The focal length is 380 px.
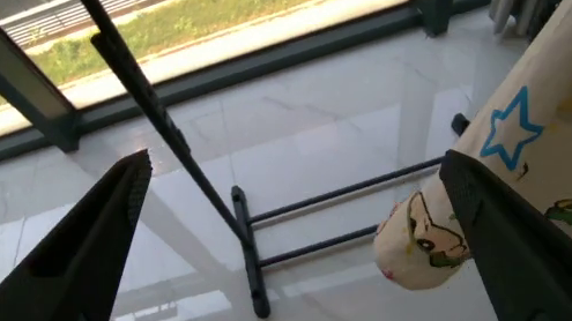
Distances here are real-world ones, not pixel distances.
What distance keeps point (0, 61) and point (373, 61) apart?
3.718 feet

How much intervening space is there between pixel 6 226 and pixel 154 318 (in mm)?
641

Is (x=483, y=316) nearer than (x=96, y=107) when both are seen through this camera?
Yes

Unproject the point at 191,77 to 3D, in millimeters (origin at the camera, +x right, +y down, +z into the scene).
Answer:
(-330, -288, 1306)

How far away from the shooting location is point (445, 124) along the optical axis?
115.8cm

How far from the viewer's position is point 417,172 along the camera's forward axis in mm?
1096

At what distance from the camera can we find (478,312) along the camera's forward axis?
0.912 m

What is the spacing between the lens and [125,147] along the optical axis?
50.18 inches

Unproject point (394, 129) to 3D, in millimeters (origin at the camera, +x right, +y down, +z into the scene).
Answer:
(329, -93, 1174)

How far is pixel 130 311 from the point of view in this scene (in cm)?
103.1

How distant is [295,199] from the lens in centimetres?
111.6

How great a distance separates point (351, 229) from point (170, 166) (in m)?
0.616

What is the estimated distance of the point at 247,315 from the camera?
986 mm

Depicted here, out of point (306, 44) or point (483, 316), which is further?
point (306, 44)

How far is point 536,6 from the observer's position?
1221 millimetres

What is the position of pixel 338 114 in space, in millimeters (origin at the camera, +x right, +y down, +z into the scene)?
(165, -146, 1232)

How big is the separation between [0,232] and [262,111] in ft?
3.181

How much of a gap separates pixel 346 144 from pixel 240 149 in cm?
33.3

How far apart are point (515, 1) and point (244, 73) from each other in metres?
0.890

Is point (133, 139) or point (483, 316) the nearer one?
point (483, 316)

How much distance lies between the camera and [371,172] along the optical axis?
111.7 centimetres
